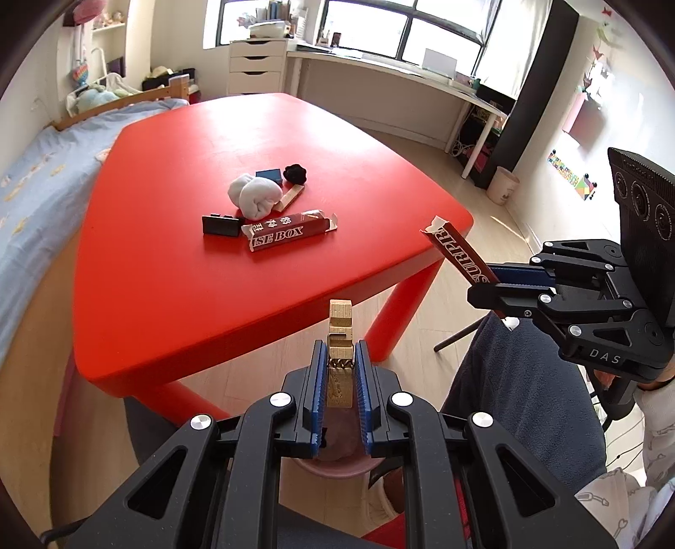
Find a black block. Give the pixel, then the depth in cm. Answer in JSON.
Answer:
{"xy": [222, 225], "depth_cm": 22.6}

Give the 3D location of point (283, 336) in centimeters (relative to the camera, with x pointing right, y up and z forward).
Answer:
(-5.1, -4.4, 22.3)

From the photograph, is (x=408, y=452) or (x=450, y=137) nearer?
(x=408, y=452)

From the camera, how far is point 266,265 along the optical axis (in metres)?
0.220

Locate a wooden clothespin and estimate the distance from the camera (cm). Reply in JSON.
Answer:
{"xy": [340, 334], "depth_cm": 12.6}

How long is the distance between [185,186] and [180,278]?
157mm

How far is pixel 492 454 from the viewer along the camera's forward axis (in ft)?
0.166

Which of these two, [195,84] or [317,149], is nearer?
[317,149]

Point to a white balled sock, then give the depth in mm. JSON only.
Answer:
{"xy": [255, 197], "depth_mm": 230}

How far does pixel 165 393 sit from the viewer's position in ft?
0.764

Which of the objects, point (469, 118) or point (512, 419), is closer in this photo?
point (512, 419)

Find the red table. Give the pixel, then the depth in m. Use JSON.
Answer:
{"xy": [177, 296], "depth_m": 0.184}

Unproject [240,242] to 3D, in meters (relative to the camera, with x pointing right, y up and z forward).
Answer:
(-0.095, 0.042, 0.232)

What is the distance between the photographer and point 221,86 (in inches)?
57.90

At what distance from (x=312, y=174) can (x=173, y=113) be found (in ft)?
1.738

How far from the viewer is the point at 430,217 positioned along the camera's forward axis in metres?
0.315

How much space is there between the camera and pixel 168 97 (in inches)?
24.95

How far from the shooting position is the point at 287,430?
0.069 m

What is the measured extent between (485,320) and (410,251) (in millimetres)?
189

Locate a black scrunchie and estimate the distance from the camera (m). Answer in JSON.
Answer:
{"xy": [294, 173], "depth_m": 0.294}

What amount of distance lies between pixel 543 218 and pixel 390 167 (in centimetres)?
139.7

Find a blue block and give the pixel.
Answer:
(269, 174)

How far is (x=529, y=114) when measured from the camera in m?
1.052
